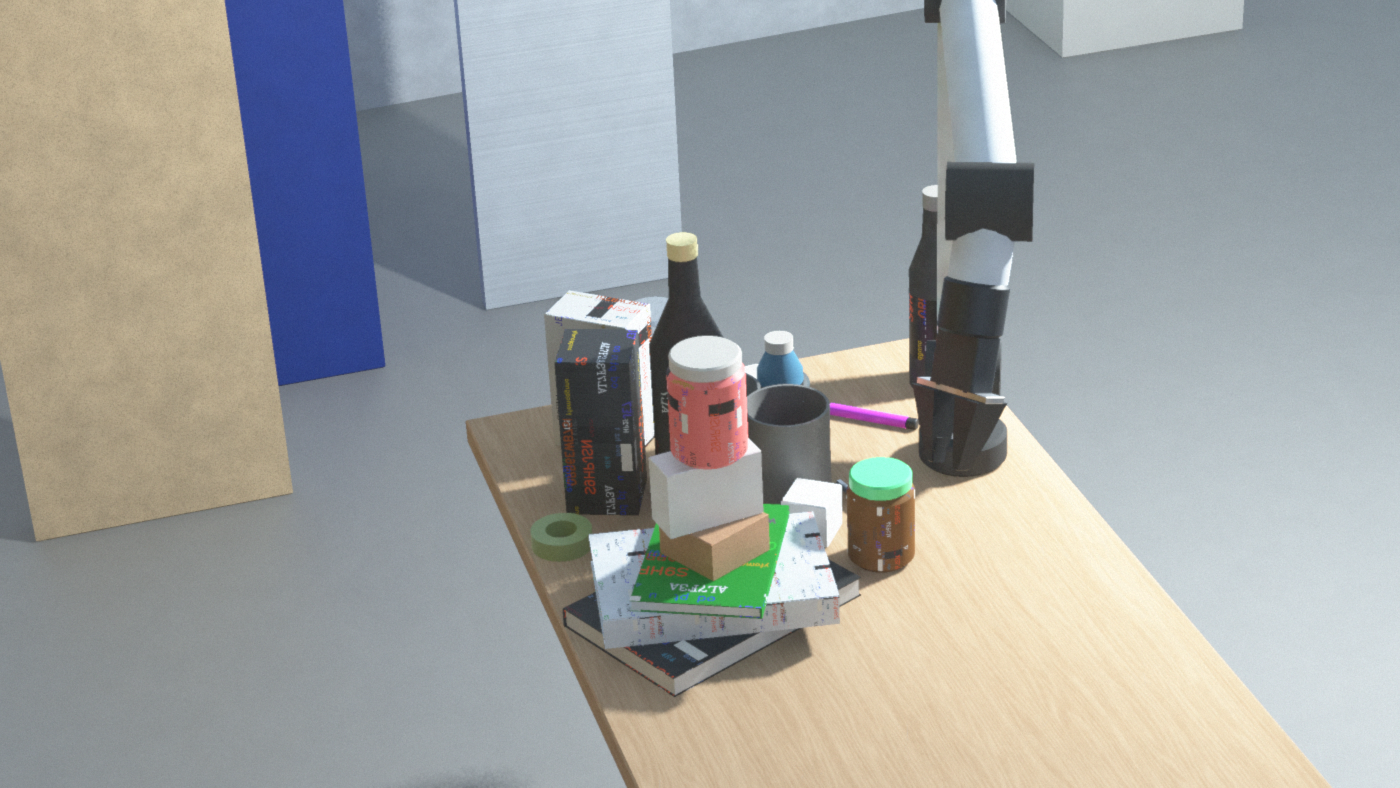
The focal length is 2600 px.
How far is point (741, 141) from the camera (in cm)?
499.3
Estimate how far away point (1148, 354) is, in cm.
417.8
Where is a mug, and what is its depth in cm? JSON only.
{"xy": [790, 436], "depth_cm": 259.7}
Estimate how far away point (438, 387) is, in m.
4.19
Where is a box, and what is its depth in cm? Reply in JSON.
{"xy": [704, 493], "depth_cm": 241.3}
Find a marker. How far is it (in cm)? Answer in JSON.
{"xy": [874, 416], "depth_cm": 279.6}
